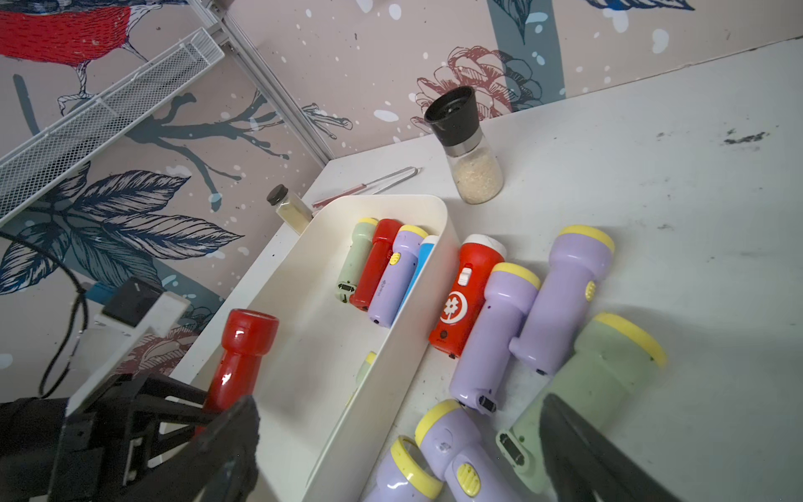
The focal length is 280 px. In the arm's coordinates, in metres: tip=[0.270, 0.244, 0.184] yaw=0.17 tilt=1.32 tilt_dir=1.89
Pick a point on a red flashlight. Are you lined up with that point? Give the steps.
Red flashlight: at (389, 227)
Where the gripper would land if it went straight down: (503, 486)
Gap right in the image ≈ -0.085 m
Gap up in the image ≈ 0.270 m
Image right, in the arm's axes = (cos(yaw), sin(yaw)) = (cos(0.17), sin(0.17)) = (0.986, 0.169)
Image up, in the arm's axes = (-sin(yaw), cos(yaw)) = (-0.169, 0.986)
Move = gap right · image right + gap up · image up = -0.085 · (0.986, 0.169) + 0.270 · (-0.169, 0.986) = (-0.129, 0.252) m
New position = tip + move = (0.270, 0.244) + (-0.129, 0.252) = (0.141, 0.496) m
Distance to move = √((-0.129)² + 0.252²) = 0.283 m
Lined up (within 0.02 m)? 0.283 ≥ 0.02, so no
